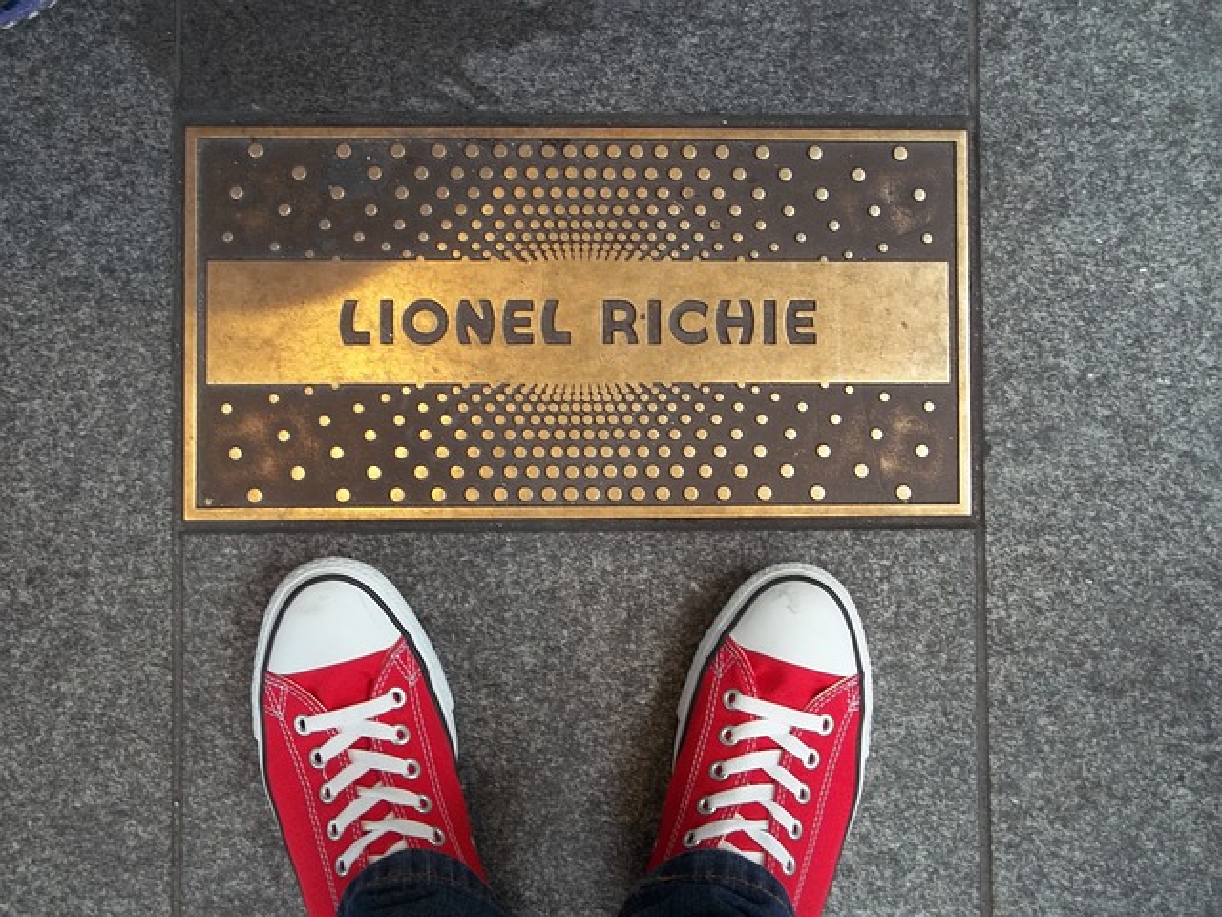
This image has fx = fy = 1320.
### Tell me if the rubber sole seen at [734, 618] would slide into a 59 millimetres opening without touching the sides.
No.

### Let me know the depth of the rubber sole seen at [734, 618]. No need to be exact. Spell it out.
Eight hundred seven millimetres.

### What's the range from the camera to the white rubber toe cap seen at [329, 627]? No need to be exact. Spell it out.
Seven hundred ninety-nine millimetres.

